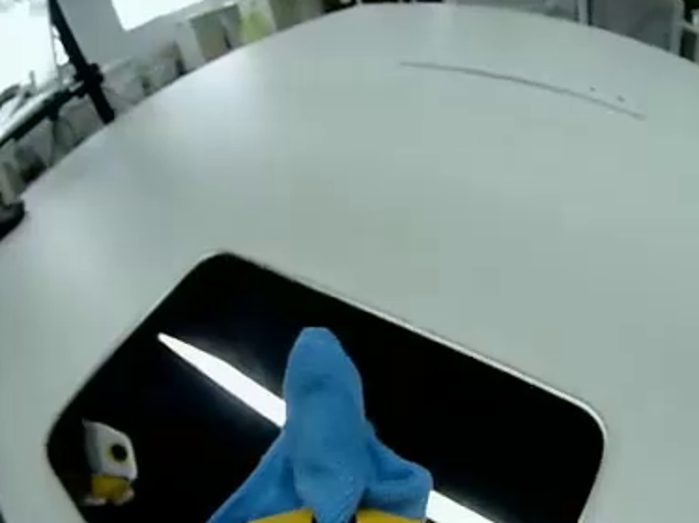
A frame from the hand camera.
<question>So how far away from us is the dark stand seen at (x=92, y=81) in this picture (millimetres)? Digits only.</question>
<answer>732</answer>
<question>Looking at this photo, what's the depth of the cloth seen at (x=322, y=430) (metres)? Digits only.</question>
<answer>0.106</answer>
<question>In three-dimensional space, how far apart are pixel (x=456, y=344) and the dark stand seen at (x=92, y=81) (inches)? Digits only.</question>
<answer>38.9</answer>
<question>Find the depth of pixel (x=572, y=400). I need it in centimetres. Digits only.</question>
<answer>13.3</answer>
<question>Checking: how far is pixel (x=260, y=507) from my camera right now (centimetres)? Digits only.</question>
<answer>10.4</answer>
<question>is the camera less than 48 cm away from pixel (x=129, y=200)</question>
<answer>Yep</answer>
